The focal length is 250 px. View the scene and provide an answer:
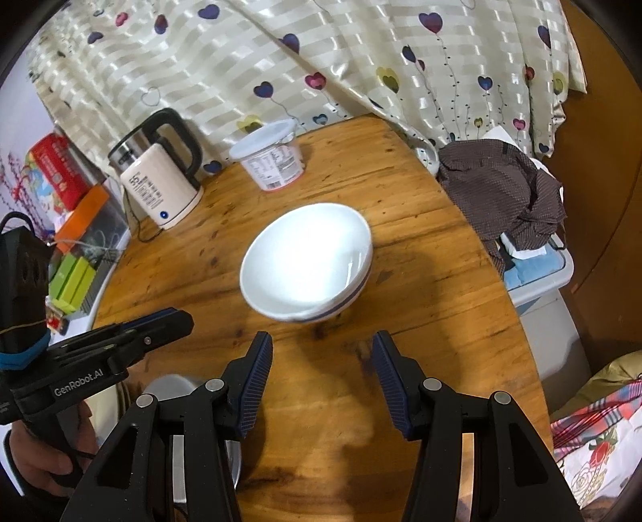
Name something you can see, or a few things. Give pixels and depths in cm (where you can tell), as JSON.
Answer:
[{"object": "blue band", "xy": [343, 305]}, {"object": "round wooden table", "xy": [421, 321], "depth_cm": 18.6}, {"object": "heart-print curtain", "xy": [321, 60], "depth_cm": 35.2}, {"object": "plastic bin", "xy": [543, 329]}]

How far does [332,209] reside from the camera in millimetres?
211

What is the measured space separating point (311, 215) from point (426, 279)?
0.119 metres

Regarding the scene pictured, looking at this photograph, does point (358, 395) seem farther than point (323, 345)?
No

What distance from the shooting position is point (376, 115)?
46.5 centimetres

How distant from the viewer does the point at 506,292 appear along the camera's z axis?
0.167 meters

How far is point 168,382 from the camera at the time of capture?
16.2cm

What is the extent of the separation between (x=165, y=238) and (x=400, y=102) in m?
0.637

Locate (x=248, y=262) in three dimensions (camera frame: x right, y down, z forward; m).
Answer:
(-0.063, -0.008, 0.210)

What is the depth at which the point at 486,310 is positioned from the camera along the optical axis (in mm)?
168

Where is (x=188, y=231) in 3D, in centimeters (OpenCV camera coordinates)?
(-26.0, -8.1, 43.1)

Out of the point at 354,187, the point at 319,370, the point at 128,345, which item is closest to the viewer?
the point at 128,345

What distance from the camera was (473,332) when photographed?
16.3 cm

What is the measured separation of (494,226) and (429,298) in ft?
1.409

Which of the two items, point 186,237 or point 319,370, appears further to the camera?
point 186,237

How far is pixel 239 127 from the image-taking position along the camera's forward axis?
0.510 m

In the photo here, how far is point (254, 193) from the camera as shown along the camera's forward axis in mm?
413

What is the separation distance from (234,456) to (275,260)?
0.169 meters
